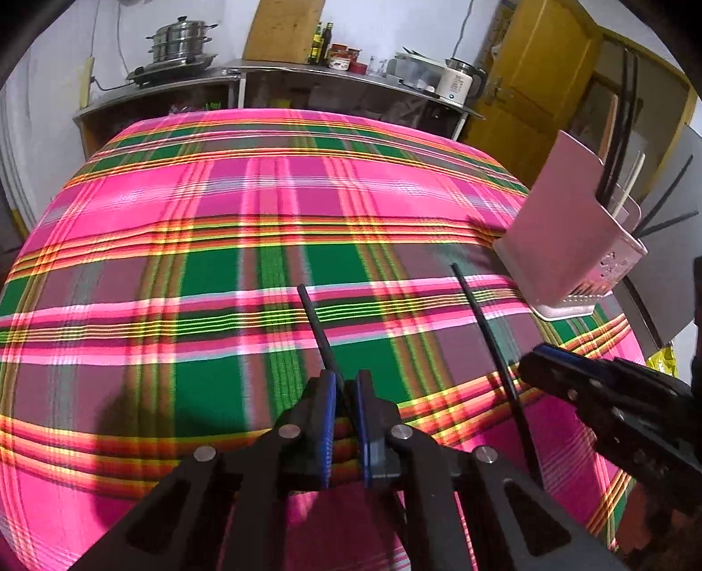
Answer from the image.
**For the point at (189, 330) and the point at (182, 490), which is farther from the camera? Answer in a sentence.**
I'd go with the point at (189, 330).

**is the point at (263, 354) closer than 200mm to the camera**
Yes

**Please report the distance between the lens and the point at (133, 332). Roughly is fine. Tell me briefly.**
Maybe 111mm.

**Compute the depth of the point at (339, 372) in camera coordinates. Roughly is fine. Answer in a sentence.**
The camera is 129mm from the point at (339, 372).

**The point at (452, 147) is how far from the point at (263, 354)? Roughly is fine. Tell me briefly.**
Straight line: 536mm.

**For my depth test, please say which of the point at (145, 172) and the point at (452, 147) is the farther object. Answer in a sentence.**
The point at (452, 147) is farther.

